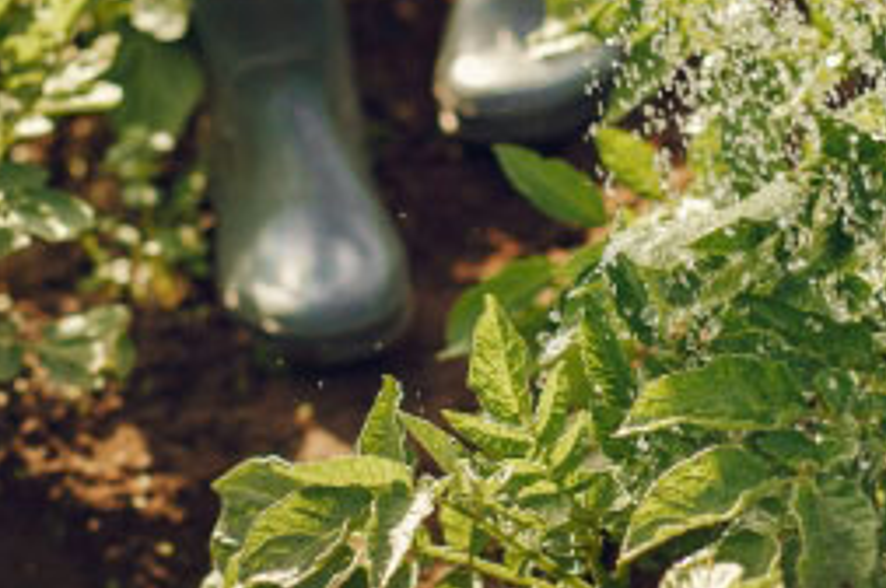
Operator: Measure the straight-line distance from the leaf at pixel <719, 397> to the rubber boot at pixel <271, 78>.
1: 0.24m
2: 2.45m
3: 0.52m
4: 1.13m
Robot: 3
